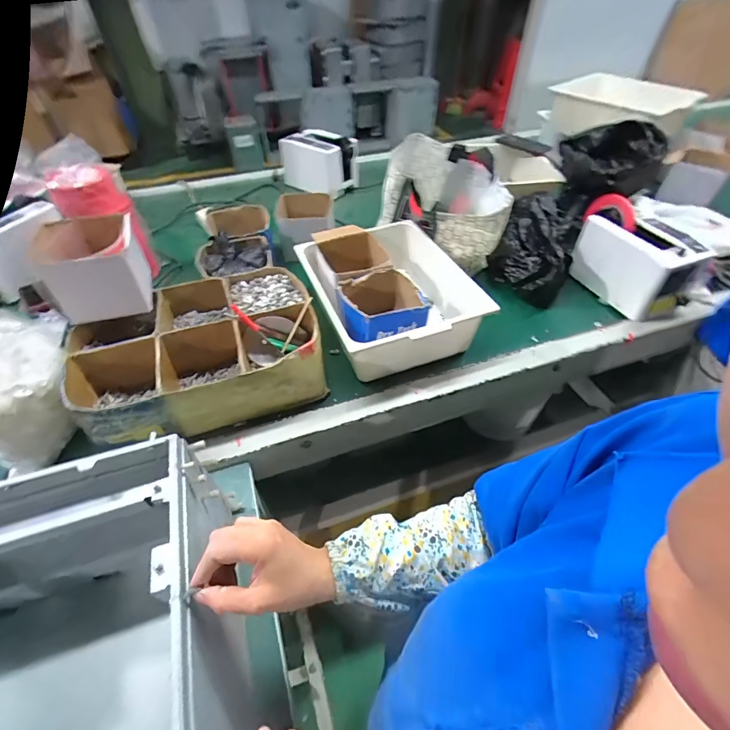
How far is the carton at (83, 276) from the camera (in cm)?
66.5
